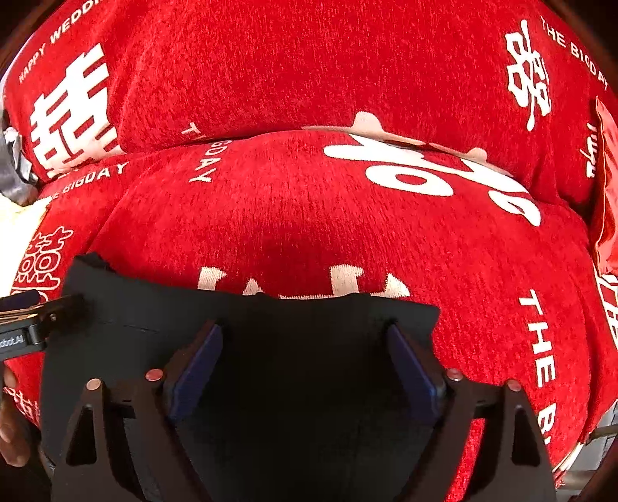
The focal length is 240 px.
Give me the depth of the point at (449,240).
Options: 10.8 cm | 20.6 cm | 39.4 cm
20.6 cm
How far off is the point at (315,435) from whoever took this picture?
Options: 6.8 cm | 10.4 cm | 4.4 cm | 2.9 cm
10.4 cm
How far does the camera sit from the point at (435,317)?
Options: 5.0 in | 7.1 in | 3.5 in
5.0 in
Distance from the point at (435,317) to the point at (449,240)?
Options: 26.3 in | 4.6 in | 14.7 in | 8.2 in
4.6 in
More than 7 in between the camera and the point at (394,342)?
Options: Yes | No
No
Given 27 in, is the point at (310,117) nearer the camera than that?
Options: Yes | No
Yes
